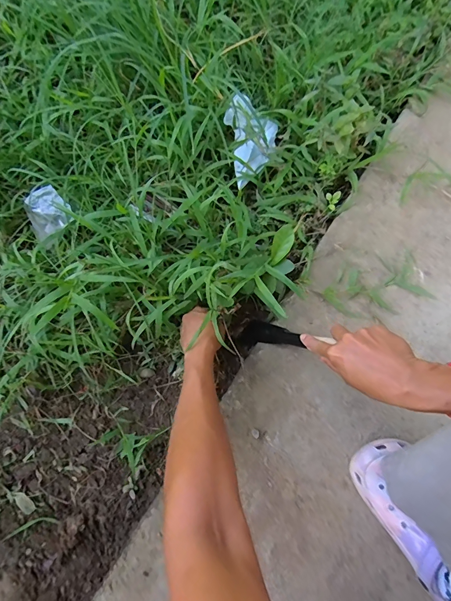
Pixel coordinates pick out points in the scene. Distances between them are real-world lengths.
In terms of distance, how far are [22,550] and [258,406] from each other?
45.1cm

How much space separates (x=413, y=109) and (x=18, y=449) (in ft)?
3.003

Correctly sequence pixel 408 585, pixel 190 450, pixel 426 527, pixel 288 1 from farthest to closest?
pixel 288 1 → pixel 408 585 → pixel 426 527 → pixel 190 450

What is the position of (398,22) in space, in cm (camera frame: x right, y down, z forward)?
(33.2, -53.5, 66.0)

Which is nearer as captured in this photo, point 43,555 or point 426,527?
point 426,527

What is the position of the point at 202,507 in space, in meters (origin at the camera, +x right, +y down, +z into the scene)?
(-0.018, 0.167, 0.276)

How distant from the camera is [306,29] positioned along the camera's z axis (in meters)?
0.702

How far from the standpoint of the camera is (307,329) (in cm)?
53.9

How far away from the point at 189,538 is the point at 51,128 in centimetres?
60.7

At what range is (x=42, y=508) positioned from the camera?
569 mm

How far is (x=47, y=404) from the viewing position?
0.601 metres

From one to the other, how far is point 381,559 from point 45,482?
0.525 m

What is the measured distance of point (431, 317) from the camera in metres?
0.538

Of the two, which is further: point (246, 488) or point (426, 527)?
point (246, 488)

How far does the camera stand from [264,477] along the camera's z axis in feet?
1.621

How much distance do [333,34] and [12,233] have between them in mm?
667

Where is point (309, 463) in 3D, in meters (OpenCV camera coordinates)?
(0.121, 0.235, 0.496)

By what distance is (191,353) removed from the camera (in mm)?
446

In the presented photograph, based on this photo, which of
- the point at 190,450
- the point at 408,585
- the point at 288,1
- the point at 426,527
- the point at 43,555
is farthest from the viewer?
the point at 288,1

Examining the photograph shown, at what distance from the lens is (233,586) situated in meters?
0.216

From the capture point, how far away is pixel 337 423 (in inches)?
19.91

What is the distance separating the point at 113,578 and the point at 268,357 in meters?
0.369

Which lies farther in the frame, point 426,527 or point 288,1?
point 288,1
